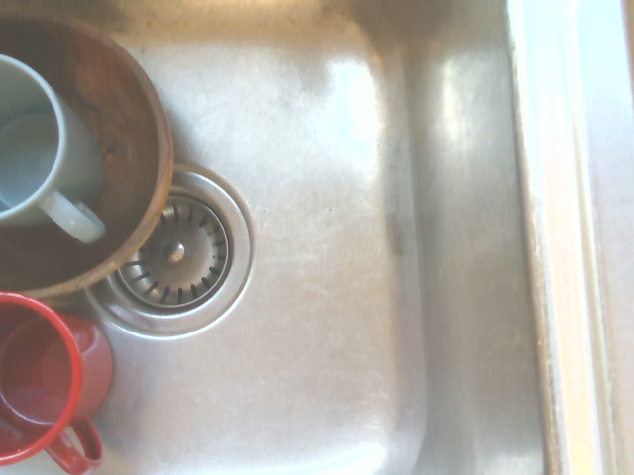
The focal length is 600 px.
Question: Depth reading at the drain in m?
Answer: It's roughly 0.416 m from the lens.

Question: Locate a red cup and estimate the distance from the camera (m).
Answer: x=44, y=381, 0.385 m

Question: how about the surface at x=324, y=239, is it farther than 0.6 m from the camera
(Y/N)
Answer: N

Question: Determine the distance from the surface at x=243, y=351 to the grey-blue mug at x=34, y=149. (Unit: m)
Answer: Roughly 0.193 m.

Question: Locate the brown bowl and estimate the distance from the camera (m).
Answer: x=129, y=140, 0.398 m

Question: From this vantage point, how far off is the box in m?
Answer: The camera can't see the box from here.

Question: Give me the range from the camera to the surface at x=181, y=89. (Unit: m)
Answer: Looks like 0.423 m.

